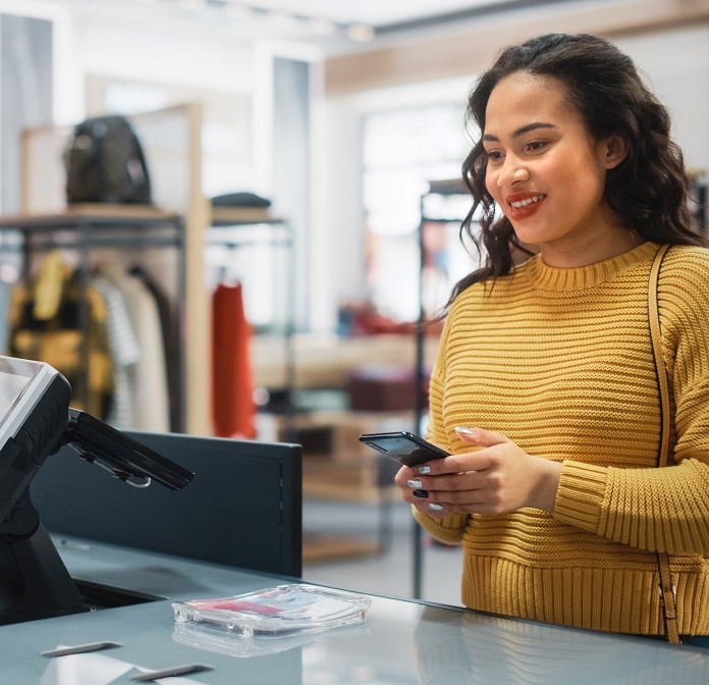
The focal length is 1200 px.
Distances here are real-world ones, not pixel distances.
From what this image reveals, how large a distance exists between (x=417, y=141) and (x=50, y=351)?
19.1ft

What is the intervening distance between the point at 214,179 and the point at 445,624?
27.6ft

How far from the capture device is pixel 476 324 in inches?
67.3

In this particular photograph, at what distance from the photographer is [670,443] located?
4.96 feet

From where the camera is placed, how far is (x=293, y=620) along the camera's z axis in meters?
1.38

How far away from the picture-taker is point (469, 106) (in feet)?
5.86

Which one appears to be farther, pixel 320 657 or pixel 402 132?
pixel 402 132

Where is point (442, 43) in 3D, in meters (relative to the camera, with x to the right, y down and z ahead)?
(0.55, -1.86, 7.45)

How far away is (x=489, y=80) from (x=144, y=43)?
7.84m

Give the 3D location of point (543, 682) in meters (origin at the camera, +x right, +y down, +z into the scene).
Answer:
(0.19, 0.34, 1.19)

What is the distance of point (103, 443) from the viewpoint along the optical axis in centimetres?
157

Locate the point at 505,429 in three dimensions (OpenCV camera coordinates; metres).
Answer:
(0.20, 0.12, 1.59)

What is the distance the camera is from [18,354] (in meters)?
4.92

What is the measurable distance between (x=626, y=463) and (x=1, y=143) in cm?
747

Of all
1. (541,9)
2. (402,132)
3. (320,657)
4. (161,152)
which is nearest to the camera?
(320,657)

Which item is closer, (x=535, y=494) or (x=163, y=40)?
(x=535, y=494)

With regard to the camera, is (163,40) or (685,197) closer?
(685,197)

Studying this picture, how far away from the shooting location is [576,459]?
1.54 m

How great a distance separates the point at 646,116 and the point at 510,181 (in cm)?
21

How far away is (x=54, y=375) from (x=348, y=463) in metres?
5.22

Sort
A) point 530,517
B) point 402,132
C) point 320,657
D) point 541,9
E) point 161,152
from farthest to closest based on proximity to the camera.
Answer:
point 402,132
point 541,9
point 161,152
point 530,517
point 320,657

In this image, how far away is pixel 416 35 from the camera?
948 centimetres

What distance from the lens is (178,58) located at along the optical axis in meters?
9.33
